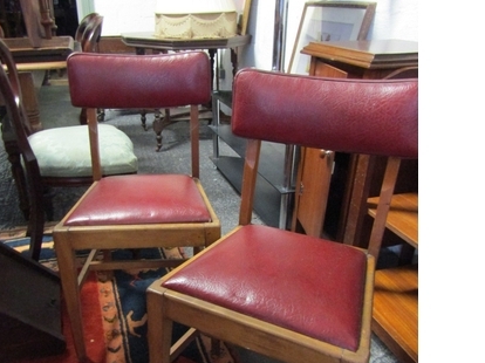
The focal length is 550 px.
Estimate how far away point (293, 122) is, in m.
1.310
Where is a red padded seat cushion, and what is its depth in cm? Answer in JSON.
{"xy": [282, 281], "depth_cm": 119.1}
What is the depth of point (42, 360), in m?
1.583
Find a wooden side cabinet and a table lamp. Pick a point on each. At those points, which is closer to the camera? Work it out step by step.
Wooden side cabinet: pixel (347, 166), depth ~ 166.7 cm
Table lamp: pixel (195, 2), depth ~ 263.8 cm
Comparison: 166.7 < 263.8
Closer to the camera: wooden side cabinet
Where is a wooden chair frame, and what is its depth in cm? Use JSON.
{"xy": [24, 127], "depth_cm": 175.6}
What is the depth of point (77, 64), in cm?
158.8
